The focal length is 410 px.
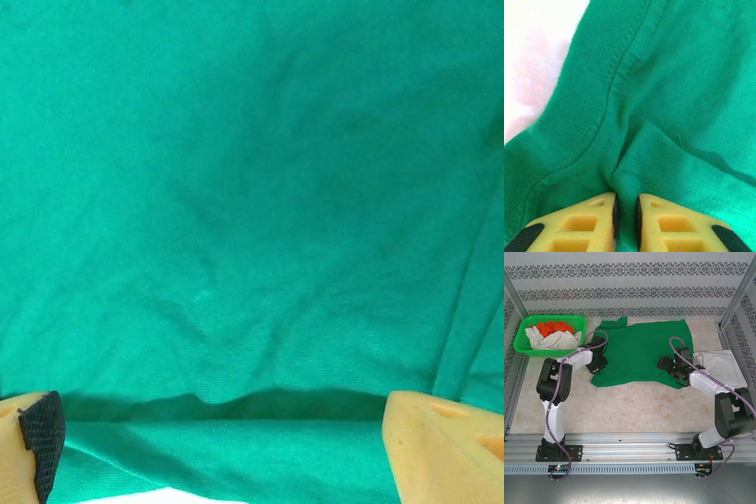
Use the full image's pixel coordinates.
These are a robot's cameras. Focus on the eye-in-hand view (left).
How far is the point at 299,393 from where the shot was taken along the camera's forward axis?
0.17m

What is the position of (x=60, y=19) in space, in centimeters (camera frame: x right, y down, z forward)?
(-11.9, -14.5, 24.8)

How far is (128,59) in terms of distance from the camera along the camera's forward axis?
0.733ft

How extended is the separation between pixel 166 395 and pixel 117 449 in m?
0.04

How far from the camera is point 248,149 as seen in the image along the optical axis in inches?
7.50

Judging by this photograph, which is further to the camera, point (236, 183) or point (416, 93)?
point (236, 183)

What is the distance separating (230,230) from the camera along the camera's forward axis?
0.19m

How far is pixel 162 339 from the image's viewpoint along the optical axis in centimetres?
19.8

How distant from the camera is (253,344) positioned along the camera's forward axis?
180 millimetres

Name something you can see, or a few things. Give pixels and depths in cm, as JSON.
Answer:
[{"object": "green cloth", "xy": [221, 263], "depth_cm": 19.0}]

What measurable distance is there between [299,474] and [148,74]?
206mm

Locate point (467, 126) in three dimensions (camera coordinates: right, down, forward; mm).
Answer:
(79, -46, 157)

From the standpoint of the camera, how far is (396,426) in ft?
0.30

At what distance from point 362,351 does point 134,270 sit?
0.382 ft

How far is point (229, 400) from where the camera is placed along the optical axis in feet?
0.59

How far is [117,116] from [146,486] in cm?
18.9

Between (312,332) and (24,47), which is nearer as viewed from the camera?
(312,332)

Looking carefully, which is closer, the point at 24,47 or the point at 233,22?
the point at 233,22
